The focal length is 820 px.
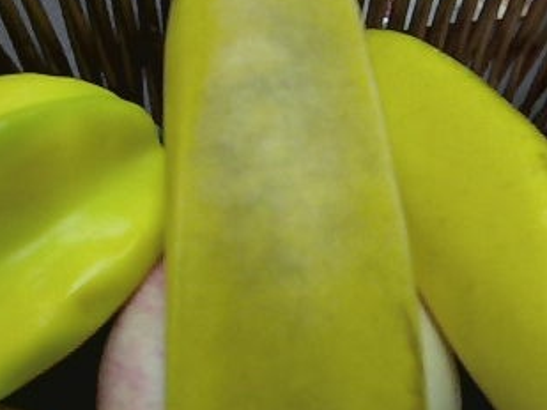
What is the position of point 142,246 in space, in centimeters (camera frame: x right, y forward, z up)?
(-2.7, 16.8, -0.9)

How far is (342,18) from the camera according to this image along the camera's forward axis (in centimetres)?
14.2

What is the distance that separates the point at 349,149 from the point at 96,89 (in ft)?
0.236

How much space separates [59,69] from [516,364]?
0.430ft

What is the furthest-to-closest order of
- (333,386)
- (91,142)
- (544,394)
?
(91,142) → (544,394) → (333,386)

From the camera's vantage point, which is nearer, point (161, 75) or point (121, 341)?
point (121, 341)

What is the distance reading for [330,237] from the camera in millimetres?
123

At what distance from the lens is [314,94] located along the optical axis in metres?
0.132

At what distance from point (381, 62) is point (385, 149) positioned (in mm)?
56

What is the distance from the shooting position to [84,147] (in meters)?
0.169

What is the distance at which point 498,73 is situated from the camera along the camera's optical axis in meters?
0.235

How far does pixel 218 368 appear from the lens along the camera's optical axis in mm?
123

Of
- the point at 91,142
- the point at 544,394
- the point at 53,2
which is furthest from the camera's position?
the point at 53,2

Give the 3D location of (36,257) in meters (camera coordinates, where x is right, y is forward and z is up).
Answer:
(-0.047, 0.160, -0.010)

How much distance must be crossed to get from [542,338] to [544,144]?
0.140ft

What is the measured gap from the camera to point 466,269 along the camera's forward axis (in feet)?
0.520

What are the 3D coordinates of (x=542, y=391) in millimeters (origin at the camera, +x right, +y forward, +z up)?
(47, 148, -33)

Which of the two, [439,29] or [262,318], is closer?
[262,318]

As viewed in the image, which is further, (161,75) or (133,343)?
(161,75)

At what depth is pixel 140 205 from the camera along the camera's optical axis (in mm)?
171

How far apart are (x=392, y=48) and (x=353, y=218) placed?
76 mm

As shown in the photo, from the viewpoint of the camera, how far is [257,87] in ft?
0.430

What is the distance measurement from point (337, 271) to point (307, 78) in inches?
1.27
